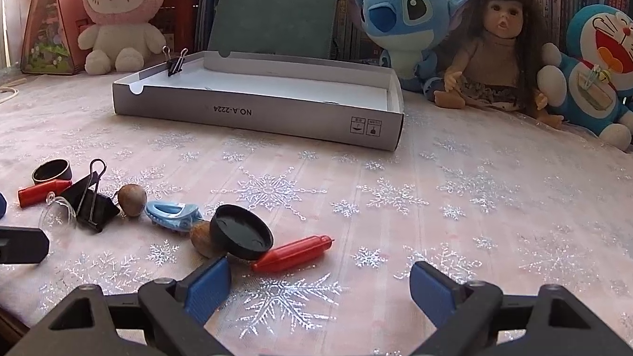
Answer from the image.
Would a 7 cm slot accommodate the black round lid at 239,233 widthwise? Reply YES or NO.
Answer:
YES.
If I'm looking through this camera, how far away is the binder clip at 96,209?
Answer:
17.8 cm.
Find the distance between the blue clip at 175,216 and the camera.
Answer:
17.9 cm.
